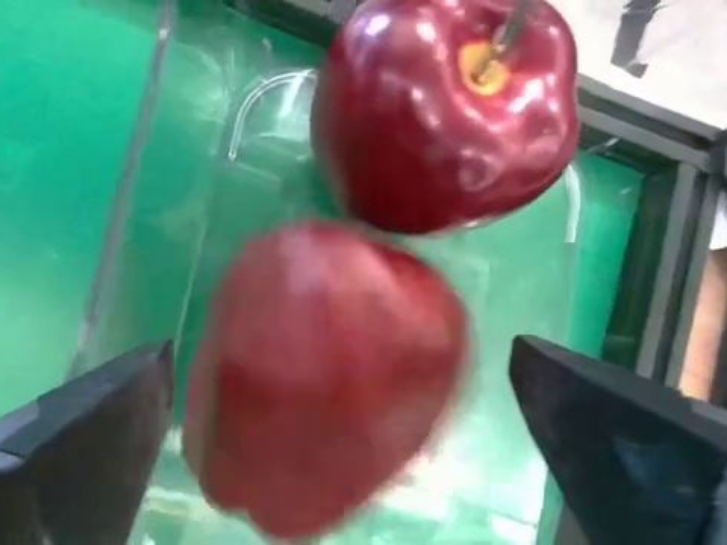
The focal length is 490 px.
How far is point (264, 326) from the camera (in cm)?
10.9
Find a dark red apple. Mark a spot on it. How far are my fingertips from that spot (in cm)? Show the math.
Where the fingertips would meet: pixel (353, 355), depth ≈ 10.9 cm
Dark red apple: pixel (330, 361), depth ≈ 10.5 cm
Forward = object depth - fingertip depth = 10.5 - 10.9 = -0.4 cm
Right of the fingertips ≈ -0.5 cm
Down from the fingertips ≈ 0.1 cm
Distance = √(forward² + right² + down²) = √((-0.4)² + (-0.5)² + 0.1²) = 0.6 cm
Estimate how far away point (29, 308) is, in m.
0.175
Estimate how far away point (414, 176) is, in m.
0.119
